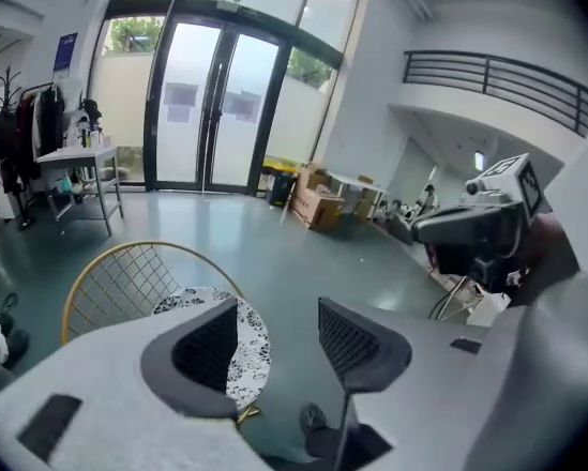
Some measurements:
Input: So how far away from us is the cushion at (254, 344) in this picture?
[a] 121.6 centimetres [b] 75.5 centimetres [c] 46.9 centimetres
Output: c
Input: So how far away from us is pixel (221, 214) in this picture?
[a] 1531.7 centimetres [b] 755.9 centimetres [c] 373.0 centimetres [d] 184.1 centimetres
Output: d
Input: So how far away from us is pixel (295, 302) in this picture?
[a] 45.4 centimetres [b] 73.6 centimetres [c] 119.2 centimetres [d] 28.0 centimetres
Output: c
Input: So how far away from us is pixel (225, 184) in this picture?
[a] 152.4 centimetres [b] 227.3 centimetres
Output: b
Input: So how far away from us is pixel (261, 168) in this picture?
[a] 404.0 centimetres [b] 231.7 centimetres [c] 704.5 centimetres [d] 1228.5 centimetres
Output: b
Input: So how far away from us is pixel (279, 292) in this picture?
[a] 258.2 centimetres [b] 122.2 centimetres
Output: b
